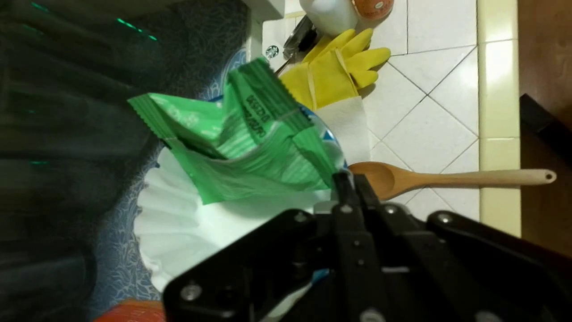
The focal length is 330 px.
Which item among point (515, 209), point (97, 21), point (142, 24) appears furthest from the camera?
point (515, 209)

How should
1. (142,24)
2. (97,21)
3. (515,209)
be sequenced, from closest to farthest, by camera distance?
(97,21), (142,24), (515,209)

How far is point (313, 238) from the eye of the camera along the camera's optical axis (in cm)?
12.1

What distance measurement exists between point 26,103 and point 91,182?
113 mm

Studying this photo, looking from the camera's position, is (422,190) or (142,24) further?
(422,190)

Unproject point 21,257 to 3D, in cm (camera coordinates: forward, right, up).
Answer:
(29.9, -24.2, -8.7)

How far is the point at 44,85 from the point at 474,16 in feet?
1.958

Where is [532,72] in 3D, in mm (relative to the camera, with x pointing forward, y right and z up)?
(1206, 896, 331)

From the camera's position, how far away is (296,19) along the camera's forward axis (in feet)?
2.188

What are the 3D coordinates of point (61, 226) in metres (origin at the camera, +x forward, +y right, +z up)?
(0.349, -0.240, -0.068)

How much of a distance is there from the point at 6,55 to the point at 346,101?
470 millimetres

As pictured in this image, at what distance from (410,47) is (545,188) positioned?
0.970m

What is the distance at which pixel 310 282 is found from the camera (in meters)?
0.123

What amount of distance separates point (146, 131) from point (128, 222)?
9.1cm

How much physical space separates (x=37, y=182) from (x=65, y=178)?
20mm

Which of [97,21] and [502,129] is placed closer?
[97,21]

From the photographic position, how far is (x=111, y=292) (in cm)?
31.6

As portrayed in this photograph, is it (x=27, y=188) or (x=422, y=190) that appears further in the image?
(x=422, y=190)

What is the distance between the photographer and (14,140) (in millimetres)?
228

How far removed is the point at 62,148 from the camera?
0.262 metres

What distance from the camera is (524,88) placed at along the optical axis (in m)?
1.212

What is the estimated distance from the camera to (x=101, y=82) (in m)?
0.267

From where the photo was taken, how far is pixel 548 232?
3.817 ft
